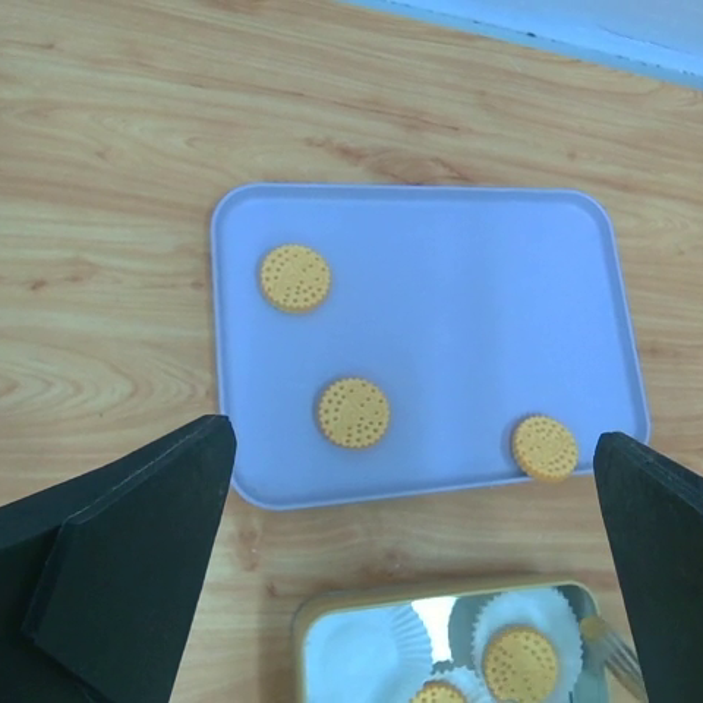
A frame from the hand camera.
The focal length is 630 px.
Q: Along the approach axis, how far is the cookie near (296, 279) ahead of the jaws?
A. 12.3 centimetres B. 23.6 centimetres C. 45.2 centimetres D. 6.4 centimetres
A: B.
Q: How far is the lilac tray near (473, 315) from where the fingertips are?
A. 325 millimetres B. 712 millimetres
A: A.
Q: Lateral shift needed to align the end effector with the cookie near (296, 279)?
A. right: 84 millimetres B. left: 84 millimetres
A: B.
